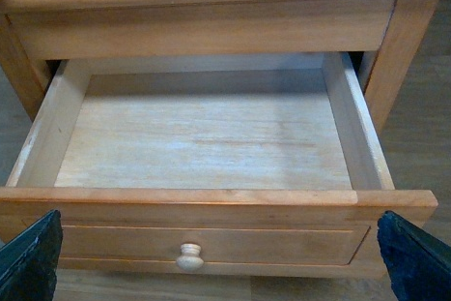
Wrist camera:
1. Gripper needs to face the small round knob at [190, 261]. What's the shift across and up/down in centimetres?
Left by 0.0 cm; down by 18.9 cm
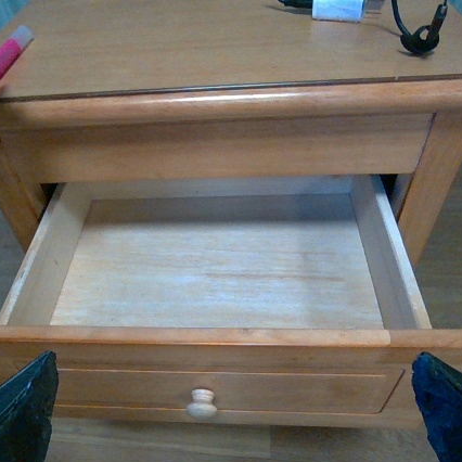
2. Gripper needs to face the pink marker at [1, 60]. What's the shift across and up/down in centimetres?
Left by 18.8 cm; up by 3.5 cm
